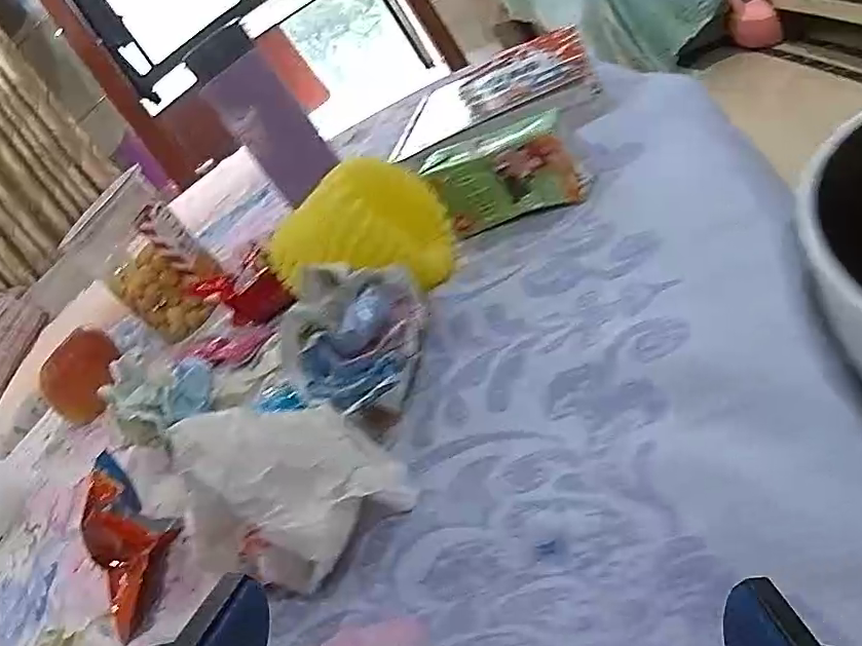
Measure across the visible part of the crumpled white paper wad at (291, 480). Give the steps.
Actual span ≈ 5.7 cm
Endpoints: (229, 409), (348, 546)
Span in pixels = √((348 − 229)² + (546 − 409)²) = 181 px
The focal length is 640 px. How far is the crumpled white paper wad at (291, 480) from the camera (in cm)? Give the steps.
Distance = focal length × actual span / span in pixels = 640 × 5.7 / 181 = 20.2 cm
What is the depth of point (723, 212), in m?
0.230
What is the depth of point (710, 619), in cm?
13.5
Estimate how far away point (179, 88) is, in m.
3.004
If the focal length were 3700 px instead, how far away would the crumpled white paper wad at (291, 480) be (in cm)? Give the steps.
Distance = focal length × actual span / span in pixels = 3700 × 5.7 / 181 = 116.5 cm
